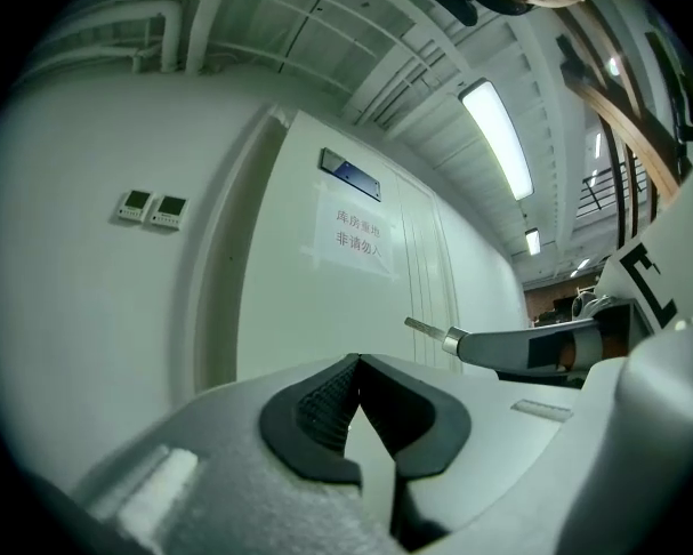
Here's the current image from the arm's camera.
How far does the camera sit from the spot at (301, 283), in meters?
0.39 meters.

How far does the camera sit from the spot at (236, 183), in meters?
0.39 meters.

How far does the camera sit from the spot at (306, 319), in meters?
0.38 meters.

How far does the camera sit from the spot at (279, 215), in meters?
0.39 meters.

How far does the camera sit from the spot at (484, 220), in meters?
1.89 meters.

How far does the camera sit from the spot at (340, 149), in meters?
0.57 meters.

